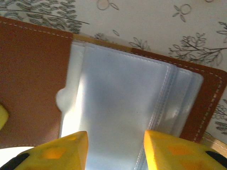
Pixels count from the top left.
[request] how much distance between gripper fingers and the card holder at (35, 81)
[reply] Distance is 2.9 in.
